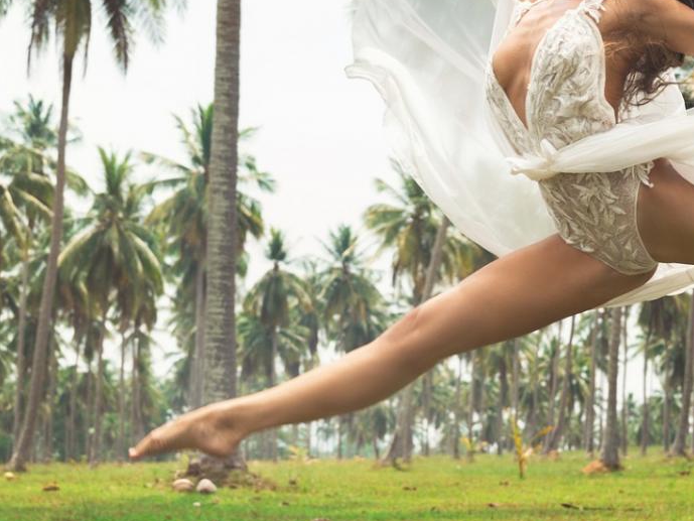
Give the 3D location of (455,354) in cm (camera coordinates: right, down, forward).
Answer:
(31, 26, 354)

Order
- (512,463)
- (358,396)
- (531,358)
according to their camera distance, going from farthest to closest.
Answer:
(531,358) > (512,463) > (358,396)

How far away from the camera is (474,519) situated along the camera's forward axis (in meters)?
12.4

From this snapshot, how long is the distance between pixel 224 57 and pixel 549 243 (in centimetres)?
1263

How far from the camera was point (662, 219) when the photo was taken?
3744 mm

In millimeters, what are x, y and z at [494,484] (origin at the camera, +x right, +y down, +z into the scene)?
(2446, 3695, 21003)

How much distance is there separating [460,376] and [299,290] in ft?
54.8

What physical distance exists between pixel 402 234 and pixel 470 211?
42.3 metres

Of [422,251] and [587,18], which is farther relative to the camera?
[422,251]

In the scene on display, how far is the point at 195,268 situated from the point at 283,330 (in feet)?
59.2

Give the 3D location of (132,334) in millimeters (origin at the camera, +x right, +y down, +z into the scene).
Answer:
(-10166, 3488, 61390)

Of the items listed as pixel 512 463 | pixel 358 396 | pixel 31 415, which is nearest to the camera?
pixel 358 396

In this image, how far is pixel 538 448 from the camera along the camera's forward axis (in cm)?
6850

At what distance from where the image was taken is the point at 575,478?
24358 mm

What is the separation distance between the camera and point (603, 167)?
3.62 meters

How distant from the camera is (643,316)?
54438mm

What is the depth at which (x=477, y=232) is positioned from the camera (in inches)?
185

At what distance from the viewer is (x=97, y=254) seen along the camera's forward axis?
147 ft

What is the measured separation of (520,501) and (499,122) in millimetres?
12032

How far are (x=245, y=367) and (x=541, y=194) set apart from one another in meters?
67.5

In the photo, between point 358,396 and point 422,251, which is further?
point 422,251

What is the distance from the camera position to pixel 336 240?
6208 cm
